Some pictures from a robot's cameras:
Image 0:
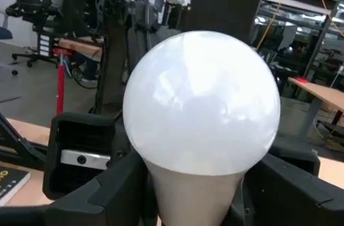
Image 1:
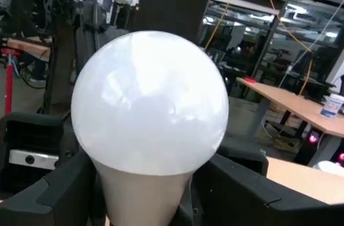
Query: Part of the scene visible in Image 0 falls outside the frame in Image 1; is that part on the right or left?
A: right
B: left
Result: B
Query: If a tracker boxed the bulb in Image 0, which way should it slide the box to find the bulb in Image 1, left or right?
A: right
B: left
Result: B
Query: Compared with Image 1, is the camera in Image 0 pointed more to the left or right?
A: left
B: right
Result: A
